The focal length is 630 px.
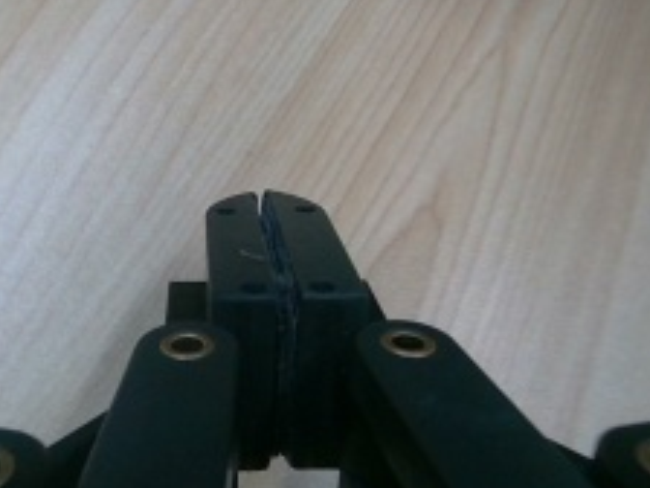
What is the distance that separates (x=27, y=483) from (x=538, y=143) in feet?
0.426

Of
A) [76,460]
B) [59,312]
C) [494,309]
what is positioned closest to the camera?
[76,460]

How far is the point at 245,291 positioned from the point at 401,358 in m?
0.021

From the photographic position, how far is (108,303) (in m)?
0.110

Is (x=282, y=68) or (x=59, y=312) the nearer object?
(x=59, y=312)

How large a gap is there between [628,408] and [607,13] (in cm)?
10.5

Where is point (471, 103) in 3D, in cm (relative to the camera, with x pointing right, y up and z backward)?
(3.3, 3.2, -15.3)

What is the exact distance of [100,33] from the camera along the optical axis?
0.462ft

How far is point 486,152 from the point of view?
14.6 cm

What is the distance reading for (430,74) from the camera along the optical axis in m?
0.155

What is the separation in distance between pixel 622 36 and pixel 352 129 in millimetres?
80

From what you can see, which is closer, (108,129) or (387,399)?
(387,399)

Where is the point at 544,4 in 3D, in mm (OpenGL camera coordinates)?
(55, 61, -174)

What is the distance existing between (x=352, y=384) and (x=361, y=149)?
7.5 centimetres

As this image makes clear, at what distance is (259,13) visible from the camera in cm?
15.4

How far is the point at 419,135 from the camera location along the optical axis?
5.70 inches

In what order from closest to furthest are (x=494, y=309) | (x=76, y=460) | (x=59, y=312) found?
(x=76, y=460), (x=59, y=312), (x=494, y=309)

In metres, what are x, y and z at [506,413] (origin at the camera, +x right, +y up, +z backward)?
(0.018, -0.017, -0.066)

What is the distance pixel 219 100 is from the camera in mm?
138

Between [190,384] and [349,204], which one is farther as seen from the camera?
[349,204]

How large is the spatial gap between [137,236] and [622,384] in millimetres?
94

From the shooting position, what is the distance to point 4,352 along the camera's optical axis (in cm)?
10.1

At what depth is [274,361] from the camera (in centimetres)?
7.7
